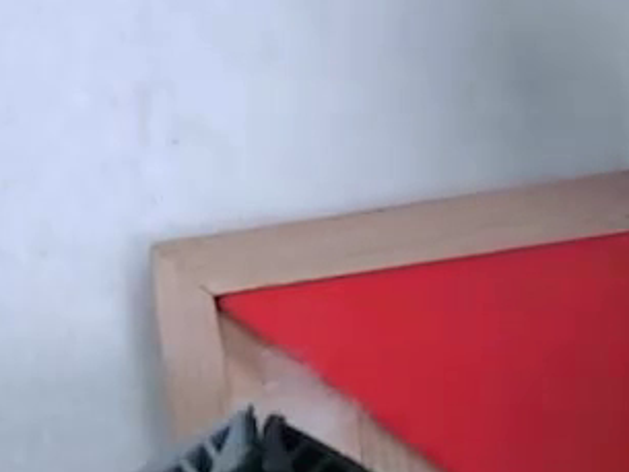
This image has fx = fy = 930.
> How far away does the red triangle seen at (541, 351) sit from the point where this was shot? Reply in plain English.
Roughly 14.6cm from the viewpoint.
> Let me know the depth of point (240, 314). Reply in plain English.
14.8cm.
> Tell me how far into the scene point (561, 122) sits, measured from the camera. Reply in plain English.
About 15.9cm.
